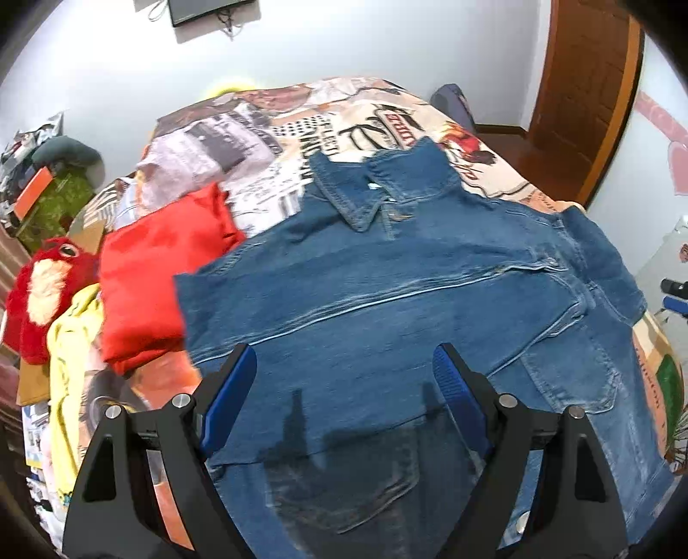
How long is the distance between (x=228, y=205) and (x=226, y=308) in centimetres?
20.6

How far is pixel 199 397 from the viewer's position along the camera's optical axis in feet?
0.23

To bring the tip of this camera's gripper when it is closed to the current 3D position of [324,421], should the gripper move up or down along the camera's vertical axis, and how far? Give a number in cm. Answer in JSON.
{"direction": "down", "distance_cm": 6.6}

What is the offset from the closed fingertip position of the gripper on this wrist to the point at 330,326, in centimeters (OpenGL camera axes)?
(-1.1, -0.5, -8.2)

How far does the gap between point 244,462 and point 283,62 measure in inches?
57.69

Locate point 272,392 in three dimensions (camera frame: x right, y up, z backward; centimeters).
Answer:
(-5.7, -9.0, -18.6)

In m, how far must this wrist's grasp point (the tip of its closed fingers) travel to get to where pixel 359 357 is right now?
0.07

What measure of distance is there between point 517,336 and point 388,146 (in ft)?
1.30

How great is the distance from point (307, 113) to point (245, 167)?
0.21m

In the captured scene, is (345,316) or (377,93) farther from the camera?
(377,93)

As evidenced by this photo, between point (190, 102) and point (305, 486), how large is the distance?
1.52m

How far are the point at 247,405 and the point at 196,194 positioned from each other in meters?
0.28

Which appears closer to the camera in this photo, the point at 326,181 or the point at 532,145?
the point at 326,181

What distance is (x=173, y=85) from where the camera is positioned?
2.748ft

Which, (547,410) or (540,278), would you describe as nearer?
(547,410)

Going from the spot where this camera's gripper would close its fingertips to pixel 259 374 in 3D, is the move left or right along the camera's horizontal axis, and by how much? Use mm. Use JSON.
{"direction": "left", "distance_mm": 70}

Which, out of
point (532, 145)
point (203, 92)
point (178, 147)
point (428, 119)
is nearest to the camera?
point (178, 147)

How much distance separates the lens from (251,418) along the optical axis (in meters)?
0.18

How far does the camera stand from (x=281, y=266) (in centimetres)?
27.2

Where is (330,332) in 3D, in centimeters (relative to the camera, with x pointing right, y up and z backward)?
(-1.2, -4.5, -20.9)

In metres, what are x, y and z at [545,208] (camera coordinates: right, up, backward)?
(0.327, 0.112, -0.326)

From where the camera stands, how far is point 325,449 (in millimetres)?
151

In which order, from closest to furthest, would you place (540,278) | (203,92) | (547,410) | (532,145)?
1. (547,410)
2. (540,278)
3. (203,92)
4. (532,145)

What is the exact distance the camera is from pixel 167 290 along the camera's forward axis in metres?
0.26

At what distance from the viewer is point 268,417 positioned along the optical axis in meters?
0.18

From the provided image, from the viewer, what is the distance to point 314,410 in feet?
0.56

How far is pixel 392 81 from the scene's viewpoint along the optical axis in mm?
1172
